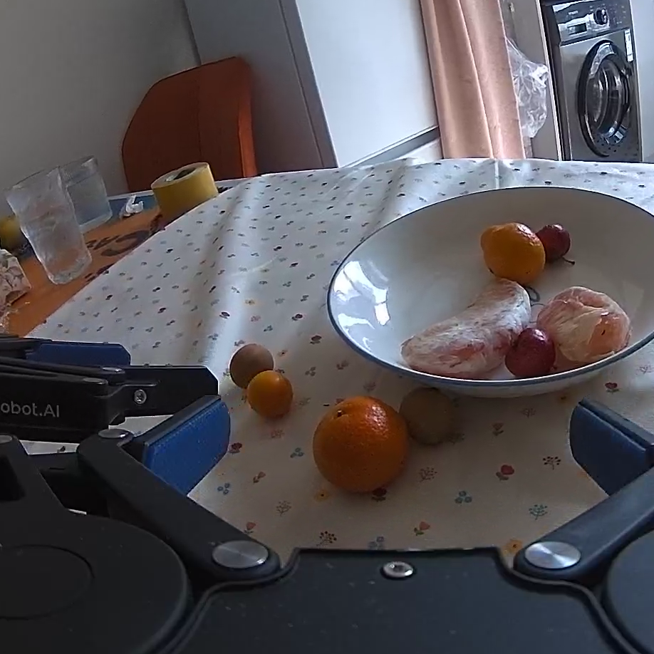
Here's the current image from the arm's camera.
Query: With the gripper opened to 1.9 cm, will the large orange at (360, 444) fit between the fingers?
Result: nope
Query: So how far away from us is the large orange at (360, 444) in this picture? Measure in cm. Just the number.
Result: 21
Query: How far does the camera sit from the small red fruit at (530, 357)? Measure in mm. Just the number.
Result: 244
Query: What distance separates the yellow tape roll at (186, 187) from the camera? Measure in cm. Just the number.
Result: 60
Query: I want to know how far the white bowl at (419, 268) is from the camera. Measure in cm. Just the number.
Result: 36
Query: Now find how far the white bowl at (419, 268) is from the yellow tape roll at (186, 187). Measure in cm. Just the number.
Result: 38
